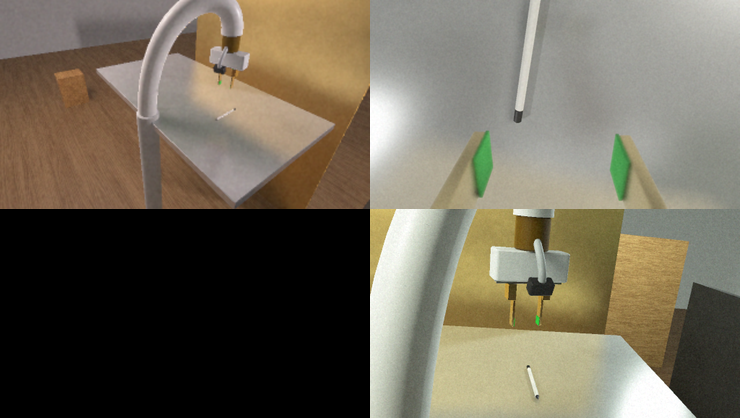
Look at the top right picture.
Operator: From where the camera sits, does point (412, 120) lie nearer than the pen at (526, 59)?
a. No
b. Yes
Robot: a
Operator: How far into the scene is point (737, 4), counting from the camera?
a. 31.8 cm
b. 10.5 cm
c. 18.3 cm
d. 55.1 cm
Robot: c
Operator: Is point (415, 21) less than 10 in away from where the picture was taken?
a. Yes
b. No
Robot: a
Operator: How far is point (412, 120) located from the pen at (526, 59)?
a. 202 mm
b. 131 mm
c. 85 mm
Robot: b
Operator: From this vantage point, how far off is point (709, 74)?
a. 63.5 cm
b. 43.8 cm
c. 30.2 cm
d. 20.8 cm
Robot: d
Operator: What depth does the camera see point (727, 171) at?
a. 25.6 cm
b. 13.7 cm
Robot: a
